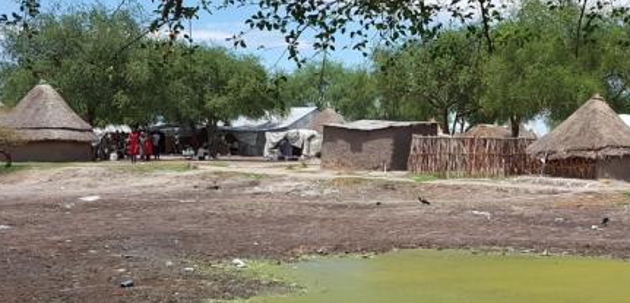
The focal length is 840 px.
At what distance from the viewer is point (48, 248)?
1289 cm

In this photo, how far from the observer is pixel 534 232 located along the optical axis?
16.4 m

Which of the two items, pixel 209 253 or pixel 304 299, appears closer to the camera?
pixel 304 299

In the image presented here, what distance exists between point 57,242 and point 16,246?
2.52 feet

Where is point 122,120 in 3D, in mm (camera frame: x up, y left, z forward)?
(1749, 10979, 47230)

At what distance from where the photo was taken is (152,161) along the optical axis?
3711cm

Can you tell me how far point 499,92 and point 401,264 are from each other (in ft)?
89.5

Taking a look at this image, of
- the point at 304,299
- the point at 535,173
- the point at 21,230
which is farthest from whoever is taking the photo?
the point at 535,173

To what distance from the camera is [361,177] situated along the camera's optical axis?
88.1 ft

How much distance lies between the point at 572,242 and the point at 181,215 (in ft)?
26.8

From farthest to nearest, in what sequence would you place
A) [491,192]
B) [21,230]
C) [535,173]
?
[535,173], [491,192], [21,230]

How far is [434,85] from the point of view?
4633 cm

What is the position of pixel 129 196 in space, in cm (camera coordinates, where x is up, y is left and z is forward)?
(-125, 512, 2290)

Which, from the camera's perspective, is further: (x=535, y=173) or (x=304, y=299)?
(x=535, y=173)

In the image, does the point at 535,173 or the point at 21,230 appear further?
the point at 535,173

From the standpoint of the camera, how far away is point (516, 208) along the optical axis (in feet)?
66.7

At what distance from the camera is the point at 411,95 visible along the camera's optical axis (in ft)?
157

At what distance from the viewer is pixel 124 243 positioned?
1371 centimetres

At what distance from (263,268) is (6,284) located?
11.8 feet

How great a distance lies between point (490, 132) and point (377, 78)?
23.1 feet

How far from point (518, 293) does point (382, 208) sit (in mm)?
10220

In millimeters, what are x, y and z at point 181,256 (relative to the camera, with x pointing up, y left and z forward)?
(-1590, 2009, 12582)

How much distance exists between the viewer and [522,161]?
29461 millimetres
